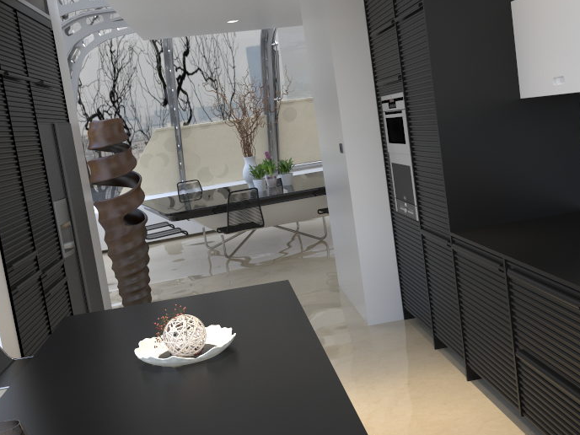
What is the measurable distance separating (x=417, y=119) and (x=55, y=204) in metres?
2.57

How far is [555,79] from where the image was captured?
11.8 ft

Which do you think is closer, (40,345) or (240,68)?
(40,345)

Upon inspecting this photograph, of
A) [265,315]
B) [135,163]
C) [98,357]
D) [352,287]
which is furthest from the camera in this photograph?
[135,163]

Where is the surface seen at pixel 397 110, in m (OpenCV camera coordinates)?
(0.69, -0.69, 4.79)

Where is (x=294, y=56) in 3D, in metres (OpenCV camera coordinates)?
(0.08, -2.60, 12.12)

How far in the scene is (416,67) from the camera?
4.23 metres

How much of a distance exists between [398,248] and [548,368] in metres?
2.46

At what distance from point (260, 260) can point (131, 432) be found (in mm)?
6971

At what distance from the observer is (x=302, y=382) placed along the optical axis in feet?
6.79

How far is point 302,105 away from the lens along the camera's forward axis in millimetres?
12392

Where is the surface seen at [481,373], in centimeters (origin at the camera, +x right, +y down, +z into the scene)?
(102, 83, 392)

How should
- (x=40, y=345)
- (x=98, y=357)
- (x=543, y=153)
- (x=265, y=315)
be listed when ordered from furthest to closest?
(x=40, y=345) → (x=543, y=153) → (x=265, y=315) → (x=98, y=357)

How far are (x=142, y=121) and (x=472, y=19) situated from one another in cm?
836

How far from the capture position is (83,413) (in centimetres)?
209

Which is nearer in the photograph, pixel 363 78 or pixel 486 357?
pixel 486 357

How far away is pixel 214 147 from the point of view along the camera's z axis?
12.1m

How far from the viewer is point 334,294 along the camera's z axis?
21.8ft

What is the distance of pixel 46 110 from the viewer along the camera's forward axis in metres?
5.48

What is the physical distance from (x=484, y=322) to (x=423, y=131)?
1.18m

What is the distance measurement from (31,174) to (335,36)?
2248 mm

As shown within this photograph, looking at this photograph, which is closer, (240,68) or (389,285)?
(389,285)

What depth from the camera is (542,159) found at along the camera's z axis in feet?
13.3
